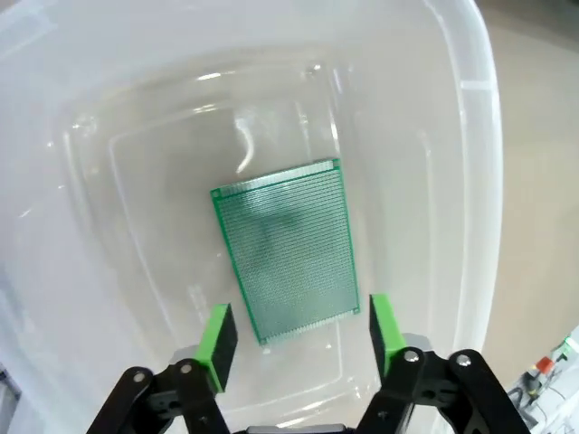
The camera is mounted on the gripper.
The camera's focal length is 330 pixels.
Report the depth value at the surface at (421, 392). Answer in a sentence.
Looking through the camera, the surface at (421, 392) is about 9.0 centimeters away.
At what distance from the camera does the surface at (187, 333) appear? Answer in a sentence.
The surface at (187, 333) lies at roughly 21.4 centimeters from the camera.
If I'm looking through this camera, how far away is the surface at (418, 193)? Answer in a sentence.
The surface at (418, 193) appears at a camera distance of 15.9 centimeters.
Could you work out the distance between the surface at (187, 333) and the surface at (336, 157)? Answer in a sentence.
Between the surface at (187, 333) and the surface at (336, 157), the distance is 15.6 centimeters.
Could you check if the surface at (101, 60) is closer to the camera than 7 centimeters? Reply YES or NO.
NO
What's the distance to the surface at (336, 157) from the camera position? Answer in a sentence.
The camera is separated from the surface at (336, 157) by 20.0 centimeters.
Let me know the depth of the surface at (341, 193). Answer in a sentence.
The camera sees the surface at (341, 193) at a depth of 20.7 centimeters.
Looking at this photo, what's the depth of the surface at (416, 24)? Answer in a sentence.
The surface at (416, 24) lies at roughly 10.6 centimeters from the camera.
